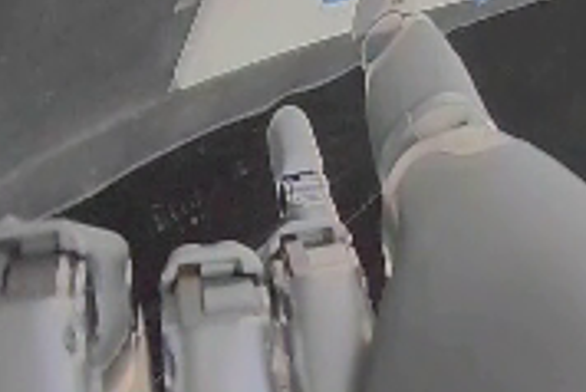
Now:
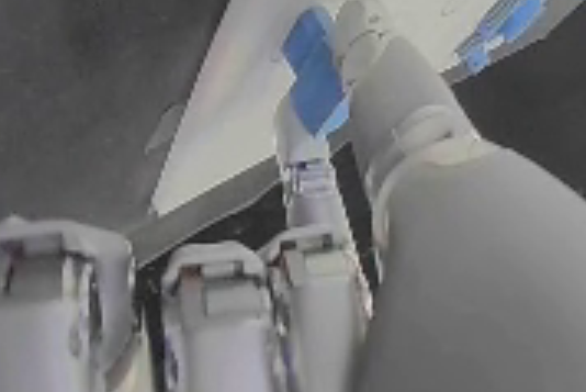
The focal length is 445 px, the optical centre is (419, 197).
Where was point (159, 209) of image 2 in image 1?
[181, 83]
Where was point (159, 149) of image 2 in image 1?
[187, 12]
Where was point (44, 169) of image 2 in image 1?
[84, 8]
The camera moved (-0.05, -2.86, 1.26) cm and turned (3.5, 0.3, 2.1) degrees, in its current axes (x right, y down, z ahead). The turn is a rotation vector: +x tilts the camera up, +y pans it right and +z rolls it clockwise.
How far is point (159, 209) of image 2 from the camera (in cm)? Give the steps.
In image 1: (181, 83)
Lens distortion: too large to triangulate
Depth by eye ~ 16.5 cm
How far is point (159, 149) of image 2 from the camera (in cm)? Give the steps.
In image 1: (187, 12)
Lens distortion: too large to triangulate
Depth by eye ~ 13.5 cm
